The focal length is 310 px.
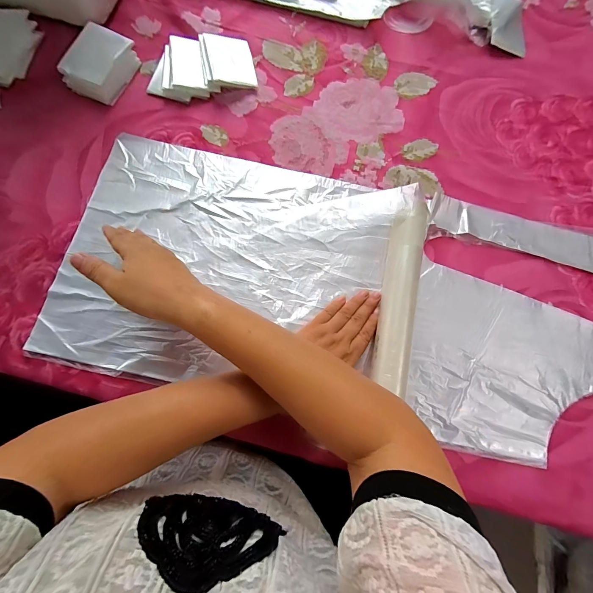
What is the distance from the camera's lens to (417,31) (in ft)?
1.540

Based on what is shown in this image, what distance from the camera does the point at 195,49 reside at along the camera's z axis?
0.418m

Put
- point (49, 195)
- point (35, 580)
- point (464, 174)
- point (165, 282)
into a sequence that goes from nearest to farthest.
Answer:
1. point (35, 580)
2. point (165, 282)
3. point (49, 195)
4. point (464, 174)

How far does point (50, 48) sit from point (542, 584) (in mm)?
1248

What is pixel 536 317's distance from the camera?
0.371 metres

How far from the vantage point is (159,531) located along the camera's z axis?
20.6 cm

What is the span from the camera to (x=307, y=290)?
1.214ft

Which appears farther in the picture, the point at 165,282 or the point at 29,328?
the point at 29,328

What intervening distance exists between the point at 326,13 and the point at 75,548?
2.194ft

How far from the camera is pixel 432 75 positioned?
0.454 m

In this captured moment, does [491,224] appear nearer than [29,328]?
No

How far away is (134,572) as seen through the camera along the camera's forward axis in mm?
179

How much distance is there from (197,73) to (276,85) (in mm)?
109

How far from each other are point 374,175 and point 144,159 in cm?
30.4

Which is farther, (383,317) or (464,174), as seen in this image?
(464,174)

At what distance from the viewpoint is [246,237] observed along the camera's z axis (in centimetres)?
38.3

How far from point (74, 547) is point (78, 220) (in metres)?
0.339

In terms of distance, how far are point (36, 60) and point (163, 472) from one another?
553 mm

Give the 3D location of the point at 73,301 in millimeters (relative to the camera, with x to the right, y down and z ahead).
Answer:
(-258, 6, 355)

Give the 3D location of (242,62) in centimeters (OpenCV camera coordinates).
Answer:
(-7.6, -32.8, 43.1)

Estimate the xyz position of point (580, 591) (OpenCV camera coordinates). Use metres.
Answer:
(0.626, 0.652, 0.678)

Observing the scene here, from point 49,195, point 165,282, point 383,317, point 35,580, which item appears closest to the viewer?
point 35,580

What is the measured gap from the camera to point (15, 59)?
15.86 inches
